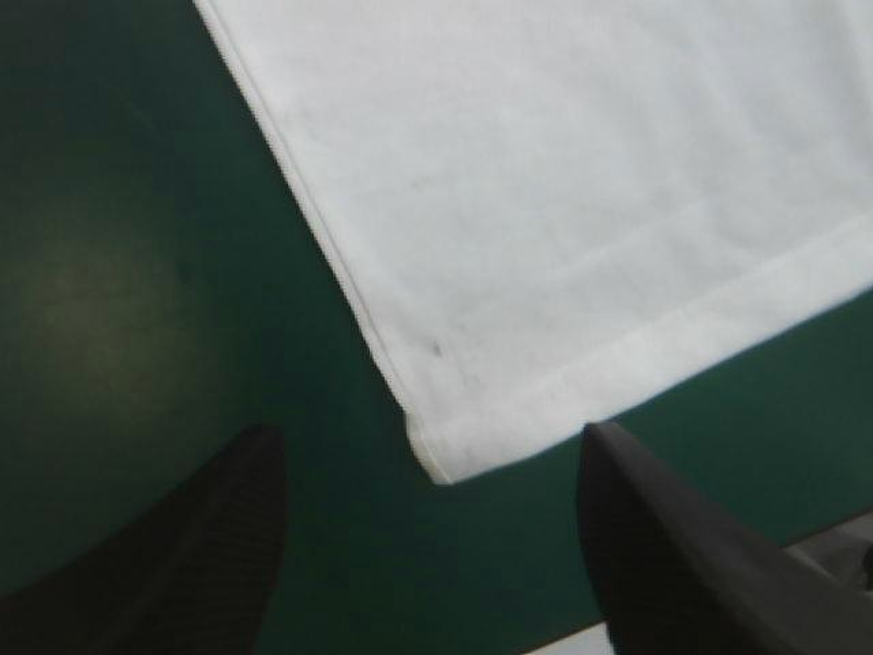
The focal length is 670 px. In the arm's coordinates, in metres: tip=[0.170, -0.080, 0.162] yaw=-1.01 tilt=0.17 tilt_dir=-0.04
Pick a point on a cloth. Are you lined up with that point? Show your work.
Cloth: at (568, 201)
Spot straight below the gripper: (410, 347)
Error right in the image ≈ 0.046 m
Error up in the image ≈ 0.040 m
Image right, in the arm's axes = (cos(yaw), sin(yaw)) = (cos(-1.01), sin(-1.01)) = (0.532, -0.847)
Image up, in the arm's axes = (-sin(yaw), cos(yaw)) = (0.847, 0.532)
Move = error right * image right + error up * image up = 0.046 * (0.532, -0.847) + 0.040 * (0.847, 0.532) = (0.058, -0.018) m
New position = tip + move = (0.170, -0.080) + (0.058, -0.018) = (0.228, -0.098) m
Distance to move = sqrt(0.058^2 + (-0.018)^2) = 0.061 m
Lined up (within 0.02 m)? 0.061 >= 0.02, so no
